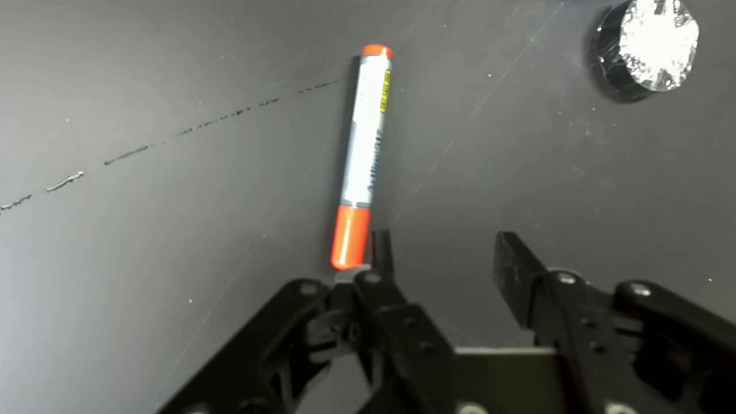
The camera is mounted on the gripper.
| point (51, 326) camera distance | 21.3 centimeters |
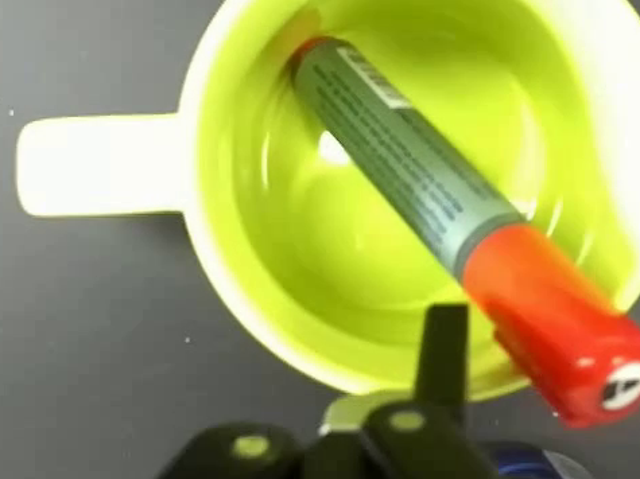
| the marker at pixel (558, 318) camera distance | 15.1 centimeters |
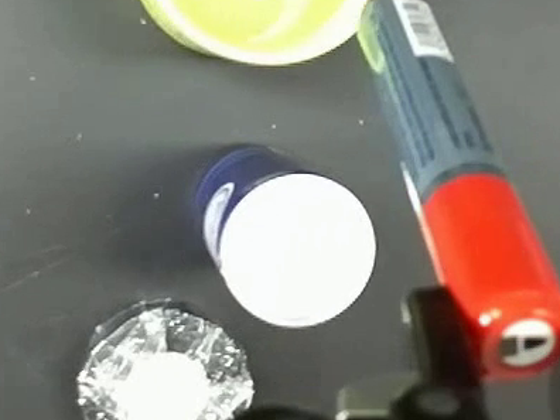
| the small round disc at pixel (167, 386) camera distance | 43.8 centimeters |
